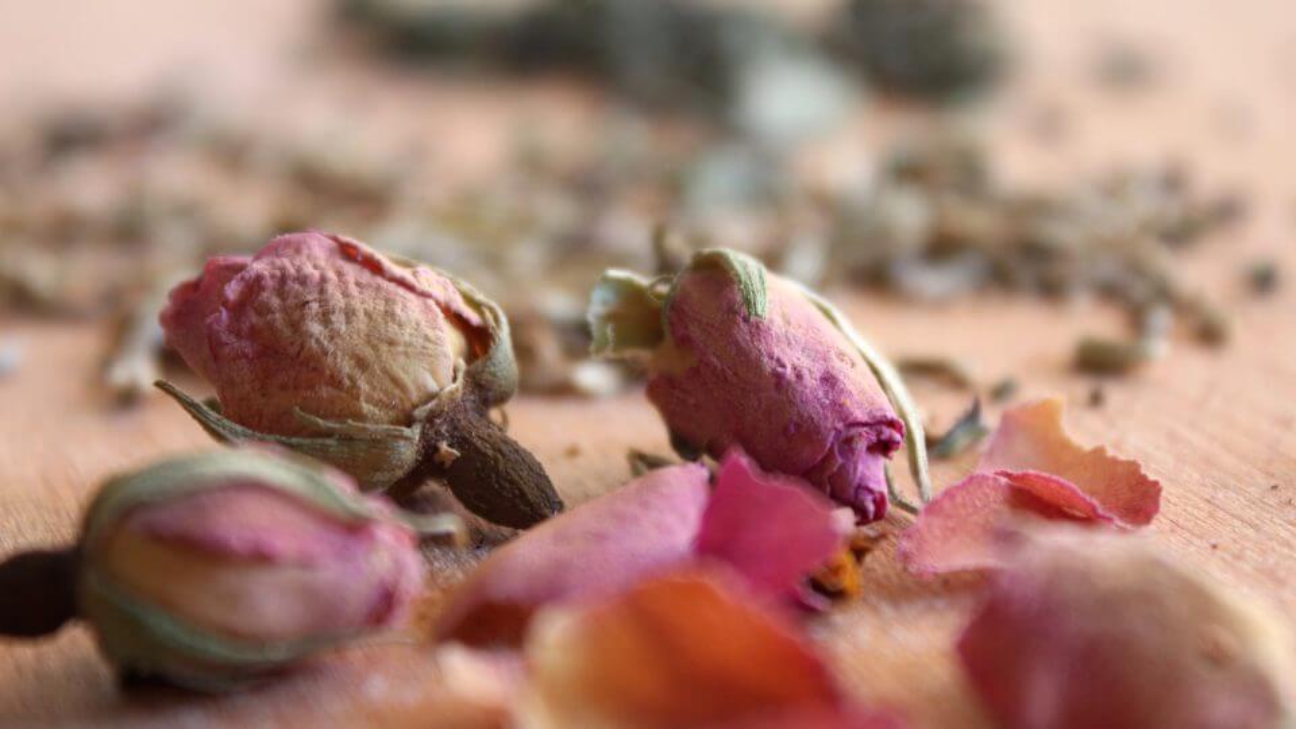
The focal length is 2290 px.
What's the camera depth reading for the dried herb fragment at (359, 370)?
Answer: 4 inches
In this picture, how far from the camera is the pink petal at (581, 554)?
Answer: 4 inches
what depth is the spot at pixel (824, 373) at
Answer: 4 inches
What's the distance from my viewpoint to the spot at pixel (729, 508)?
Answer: 4 inches
